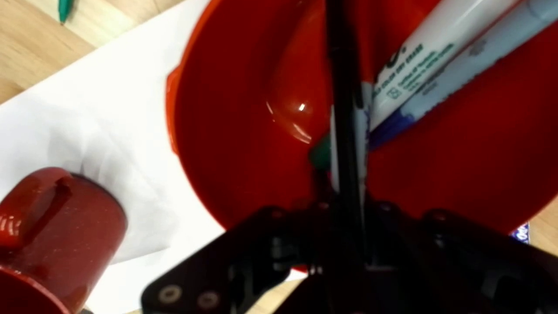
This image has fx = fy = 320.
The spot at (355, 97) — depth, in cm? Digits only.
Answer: 13.1
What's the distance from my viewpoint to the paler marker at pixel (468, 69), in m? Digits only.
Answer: 0.111
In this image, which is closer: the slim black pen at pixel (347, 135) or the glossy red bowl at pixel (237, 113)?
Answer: slim black pen
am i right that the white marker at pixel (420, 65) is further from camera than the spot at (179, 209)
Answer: No.
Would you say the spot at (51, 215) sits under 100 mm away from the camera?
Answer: No.
